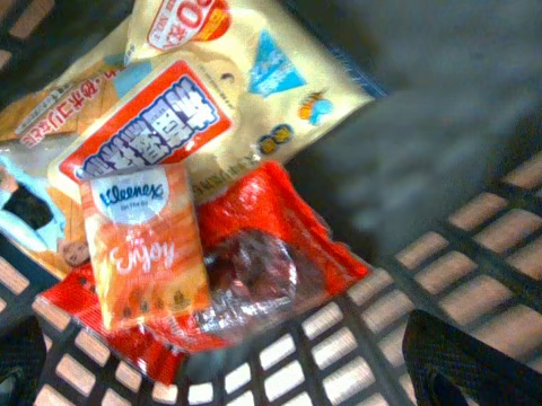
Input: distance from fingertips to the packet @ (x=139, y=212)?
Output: Approximately 0.097 meters.
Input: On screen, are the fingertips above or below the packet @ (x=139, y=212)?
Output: Below.
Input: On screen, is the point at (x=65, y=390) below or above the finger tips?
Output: Below.
